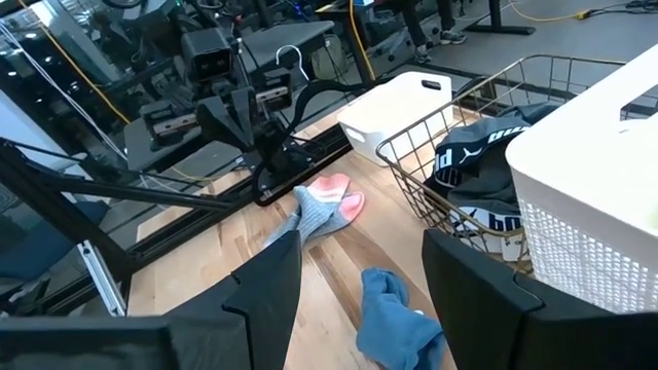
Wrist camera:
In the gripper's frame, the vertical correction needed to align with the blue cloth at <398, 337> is 192 mm down.
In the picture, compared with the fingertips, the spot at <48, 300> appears lower.
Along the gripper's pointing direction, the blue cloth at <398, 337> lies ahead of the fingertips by 149 mm.
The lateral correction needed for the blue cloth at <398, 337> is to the right.
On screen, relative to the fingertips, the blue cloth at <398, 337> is lower.
